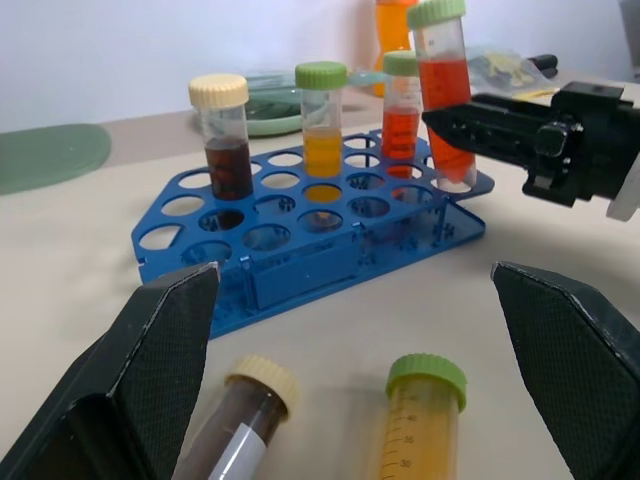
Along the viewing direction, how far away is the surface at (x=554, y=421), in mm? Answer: 77
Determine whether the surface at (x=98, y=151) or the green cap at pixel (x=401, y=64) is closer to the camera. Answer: green cap at pixel (x=401, y=64)
